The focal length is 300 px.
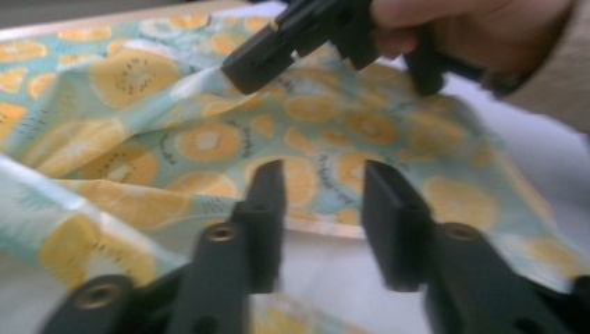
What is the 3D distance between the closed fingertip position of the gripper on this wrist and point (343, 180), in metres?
0.10

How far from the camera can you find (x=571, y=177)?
0.27m

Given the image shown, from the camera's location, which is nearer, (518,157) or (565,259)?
(565,259)

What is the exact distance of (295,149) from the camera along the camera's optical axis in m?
0.23

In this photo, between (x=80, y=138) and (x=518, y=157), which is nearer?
(x=80, y=138)

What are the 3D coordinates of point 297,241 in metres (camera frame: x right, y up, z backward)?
(0.002, -0.044, -0.177)

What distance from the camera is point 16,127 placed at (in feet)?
0.66

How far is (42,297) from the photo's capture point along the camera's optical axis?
0.445ft

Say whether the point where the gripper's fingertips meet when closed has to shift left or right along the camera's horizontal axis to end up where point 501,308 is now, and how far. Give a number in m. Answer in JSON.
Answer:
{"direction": "right", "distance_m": 0.022}

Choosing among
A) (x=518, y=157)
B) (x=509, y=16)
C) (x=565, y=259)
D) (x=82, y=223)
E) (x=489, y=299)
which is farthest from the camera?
(x=518, y=157)

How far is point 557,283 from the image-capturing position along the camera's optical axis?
172 mm

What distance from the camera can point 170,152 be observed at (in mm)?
212

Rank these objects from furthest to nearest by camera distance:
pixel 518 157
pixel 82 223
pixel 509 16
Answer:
pixel 518 157 → pixel 509 16 → pixel 82 223

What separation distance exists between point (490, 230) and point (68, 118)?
0.998 ft

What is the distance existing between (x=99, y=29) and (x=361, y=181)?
1.062ft

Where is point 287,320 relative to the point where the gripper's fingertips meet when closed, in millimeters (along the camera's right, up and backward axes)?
(-14, -63, -24)

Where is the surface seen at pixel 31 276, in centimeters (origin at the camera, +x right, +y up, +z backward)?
(-12.4, -5.2, -14.1)

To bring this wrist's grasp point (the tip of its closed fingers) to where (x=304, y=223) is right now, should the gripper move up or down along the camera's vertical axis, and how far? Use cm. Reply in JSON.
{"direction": "down", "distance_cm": 2.8}

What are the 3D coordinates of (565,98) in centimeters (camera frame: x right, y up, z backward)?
(16.4, 4.1, -18.0)

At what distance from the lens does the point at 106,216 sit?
0.369 feet

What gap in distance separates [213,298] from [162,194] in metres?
0.13

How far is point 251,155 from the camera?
21.9 cm

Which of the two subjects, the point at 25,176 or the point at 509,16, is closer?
the point at 25,176

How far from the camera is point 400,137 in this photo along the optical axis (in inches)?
10.06

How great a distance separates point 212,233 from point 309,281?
4.10 inches

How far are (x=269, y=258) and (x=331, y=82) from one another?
25.8cm

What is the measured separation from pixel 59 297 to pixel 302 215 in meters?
0.13
